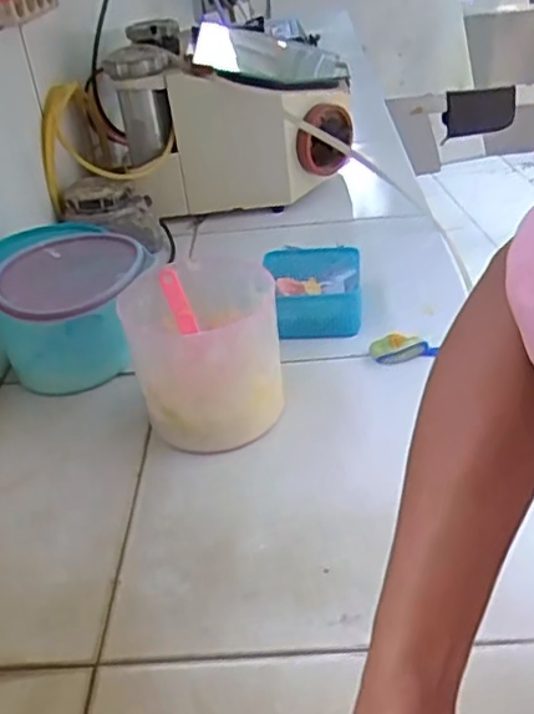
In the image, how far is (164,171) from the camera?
115.8cm

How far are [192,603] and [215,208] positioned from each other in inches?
30.49

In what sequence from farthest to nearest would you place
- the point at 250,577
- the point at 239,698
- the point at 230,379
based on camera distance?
the point at 230,379, the point at 250,577, the point at 239,698

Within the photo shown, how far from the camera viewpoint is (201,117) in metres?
1.095

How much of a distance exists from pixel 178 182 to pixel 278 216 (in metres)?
0.176

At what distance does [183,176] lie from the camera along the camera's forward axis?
3.852 feet

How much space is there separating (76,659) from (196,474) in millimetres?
216

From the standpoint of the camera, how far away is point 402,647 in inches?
13.03

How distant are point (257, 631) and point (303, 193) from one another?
85.4 cm

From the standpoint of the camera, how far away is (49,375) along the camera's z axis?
89.0cm

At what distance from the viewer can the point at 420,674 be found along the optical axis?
1.073ft

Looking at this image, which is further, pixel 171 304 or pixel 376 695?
pixel 171 304

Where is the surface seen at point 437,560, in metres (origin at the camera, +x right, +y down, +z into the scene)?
(0.082, 0.097, 0.341)

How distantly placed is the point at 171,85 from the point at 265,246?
11.12 inches

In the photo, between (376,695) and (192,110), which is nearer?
(376,695)

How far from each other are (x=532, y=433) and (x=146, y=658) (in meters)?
0.360

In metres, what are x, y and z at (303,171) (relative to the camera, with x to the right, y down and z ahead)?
(0.061, -0.312, 1.219)

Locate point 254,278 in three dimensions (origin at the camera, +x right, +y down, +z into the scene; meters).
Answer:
(-0.014, -0.089, 0.815)

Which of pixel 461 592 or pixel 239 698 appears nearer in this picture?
pixel 461 592

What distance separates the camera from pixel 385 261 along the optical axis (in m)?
1.057

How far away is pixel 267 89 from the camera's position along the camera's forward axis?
3.674ft

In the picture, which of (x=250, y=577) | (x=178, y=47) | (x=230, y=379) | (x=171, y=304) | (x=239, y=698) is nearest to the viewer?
(x=239, y=698)

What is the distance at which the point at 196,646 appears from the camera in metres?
0.566
